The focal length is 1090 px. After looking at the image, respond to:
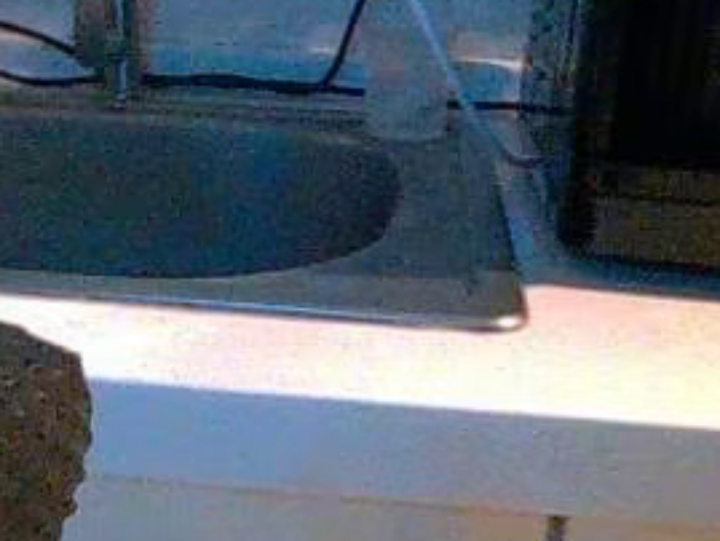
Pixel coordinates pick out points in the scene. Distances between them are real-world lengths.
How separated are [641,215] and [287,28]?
448mm

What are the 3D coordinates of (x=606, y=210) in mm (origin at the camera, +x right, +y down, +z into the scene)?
(101, -25, 438)

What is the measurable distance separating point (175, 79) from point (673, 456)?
0.590 meters

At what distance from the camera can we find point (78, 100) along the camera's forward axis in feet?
2.556

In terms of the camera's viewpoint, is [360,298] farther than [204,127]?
No

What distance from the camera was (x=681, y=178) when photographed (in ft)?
1.407

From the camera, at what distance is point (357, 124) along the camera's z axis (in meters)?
0.739

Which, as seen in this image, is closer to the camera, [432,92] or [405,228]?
[405,228]

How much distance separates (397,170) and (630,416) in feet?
1.052

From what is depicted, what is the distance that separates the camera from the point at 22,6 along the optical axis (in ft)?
2.692

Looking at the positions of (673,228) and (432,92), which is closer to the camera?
(673,228)

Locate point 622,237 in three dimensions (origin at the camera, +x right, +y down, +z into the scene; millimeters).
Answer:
(108, -14, 441)

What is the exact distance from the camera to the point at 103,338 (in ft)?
1.200

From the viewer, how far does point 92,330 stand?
0.373 m

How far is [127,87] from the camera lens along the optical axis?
78.4 centimetres

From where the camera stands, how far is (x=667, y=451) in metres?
0.329

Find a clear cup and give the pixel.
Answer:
(410, 92)

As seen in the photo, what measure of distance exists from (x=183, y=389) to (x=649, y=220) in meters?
0.209
